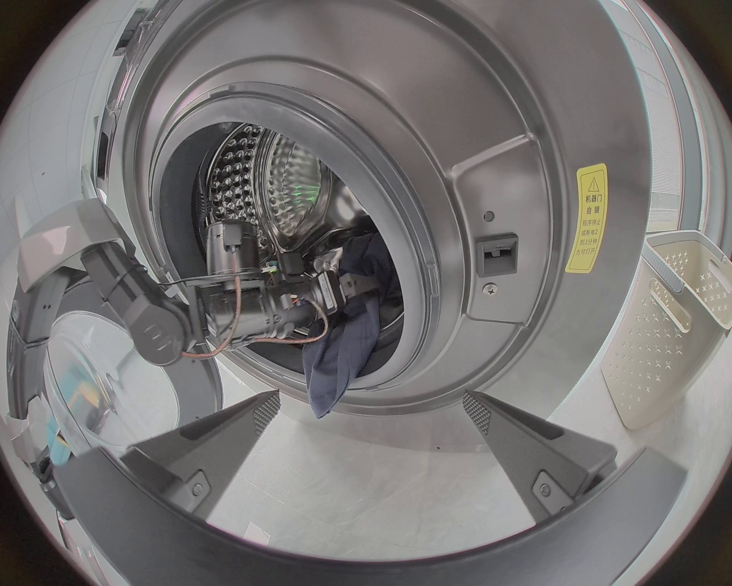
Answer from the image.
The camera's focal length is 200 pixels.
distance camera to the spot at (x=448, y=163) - 2.8 inches.
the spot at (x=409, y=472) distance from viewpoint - 13.7 inches.
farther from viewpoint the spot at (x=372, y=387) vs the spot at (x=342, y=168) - The spot at (x=372, y=387).
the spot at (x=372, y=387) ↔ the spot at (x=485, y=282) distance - 6.7 inches.
